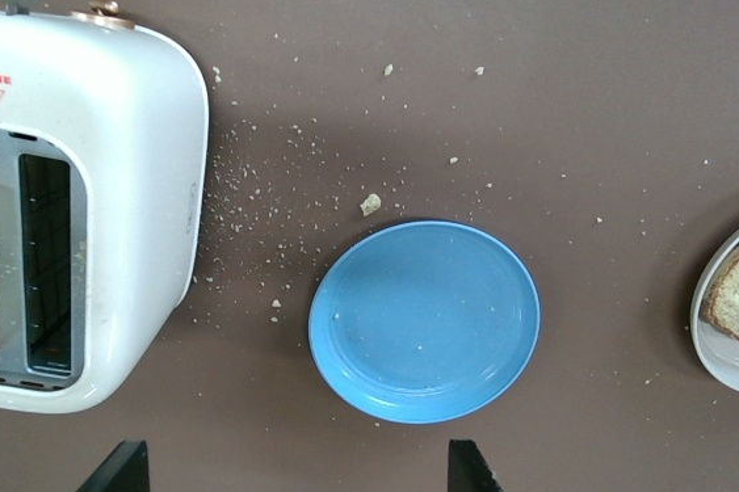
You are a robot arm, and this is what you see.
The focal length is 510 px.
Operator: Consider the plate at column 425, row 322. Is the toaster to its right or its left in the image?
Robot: left
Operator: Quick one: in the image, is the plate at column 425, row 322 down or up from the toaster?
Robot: down
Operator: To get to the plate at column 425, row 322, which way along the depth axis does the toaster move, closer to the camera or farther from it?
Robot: farther
